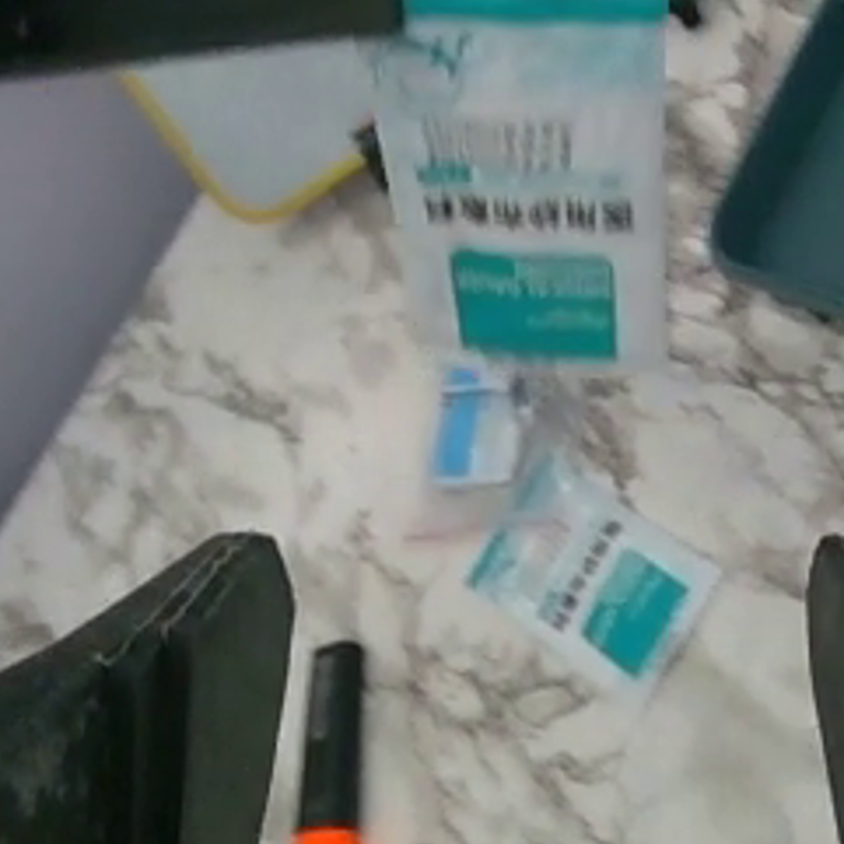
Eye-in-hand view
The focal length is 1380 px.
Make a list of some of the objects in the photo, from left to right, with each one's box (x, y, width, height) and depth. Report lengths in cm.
clear plastic object: [413, 361, 154, 178]; 53.4 cm
small blue white packet: [427, 361, 102, 129]; 53.3 cm
small blue white packet: [469, 452, 252, 241]; 48.5 cm

